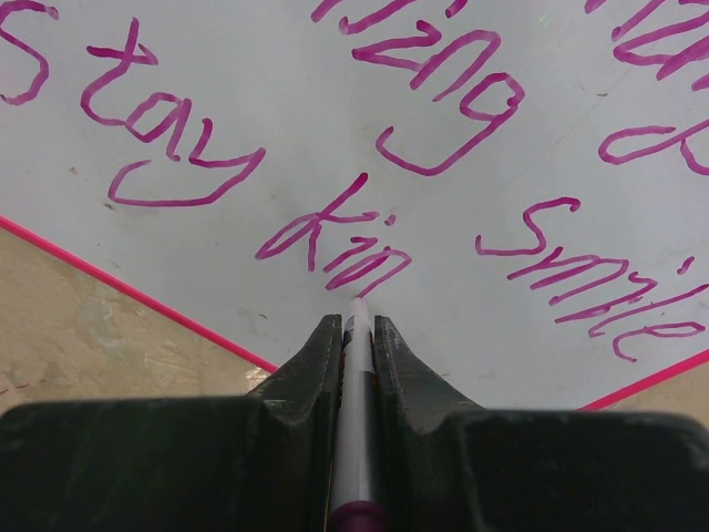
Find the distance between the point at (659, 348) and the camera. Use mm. 178 mm
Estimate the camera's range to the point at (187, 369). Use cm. 24.3 cm
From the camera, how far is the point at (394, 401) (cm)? 8.1 cm
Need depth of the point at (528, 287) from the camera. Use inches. 6.6 in
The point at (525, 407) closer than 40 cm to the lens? Yep
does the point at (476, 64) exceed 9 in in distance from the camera Nope
